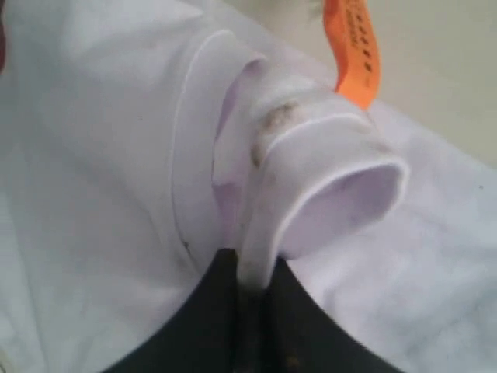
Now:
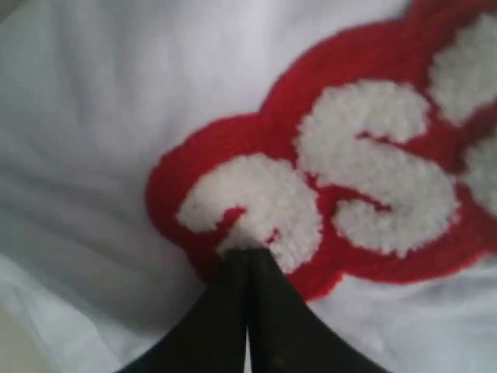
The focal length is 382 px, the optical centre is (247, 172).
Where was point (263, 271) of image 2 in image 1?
on the gripper
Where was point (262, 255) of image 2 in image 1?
on the gripper
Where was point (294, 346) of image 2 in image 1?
on the gripper
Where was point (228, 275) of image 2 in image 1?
on the gripper
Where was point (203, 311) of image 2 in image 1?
on the gripper
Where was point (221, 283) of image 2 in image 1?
on the gripper
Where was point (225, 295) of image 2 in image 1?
on the gripper
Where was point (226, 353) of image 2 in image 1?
on the gripper
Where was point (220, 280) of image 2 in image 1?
on the gripper
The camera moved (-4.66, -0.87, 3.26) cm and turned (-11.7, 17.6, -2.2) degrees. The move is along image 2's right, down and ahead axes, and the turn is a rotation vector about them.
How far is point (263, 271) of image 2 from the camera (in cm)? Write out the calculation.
Match in image 1: it moves with the camera, so can't triangulate
Depth: about 9.9 cm
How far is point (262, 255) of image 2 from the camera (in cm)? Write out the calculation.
Match in image 1: it moves with the camera, so can't triangulate
Depth: about 11.0 cm
